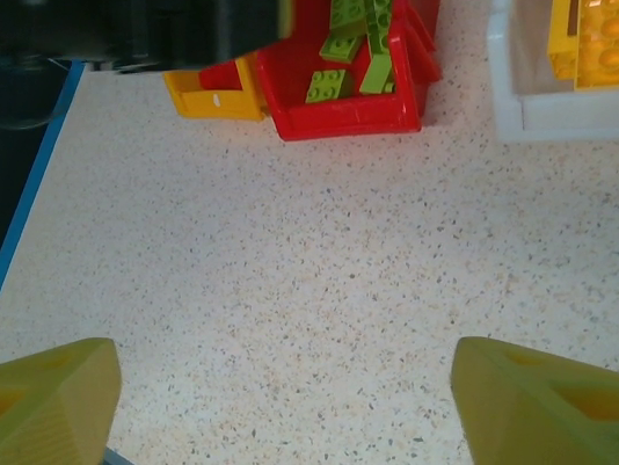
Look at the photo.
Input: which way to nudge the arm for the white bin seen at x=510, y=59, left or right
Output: right
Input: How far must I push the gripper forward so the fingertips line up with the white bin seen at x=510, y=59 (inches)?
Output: 7.4 inches
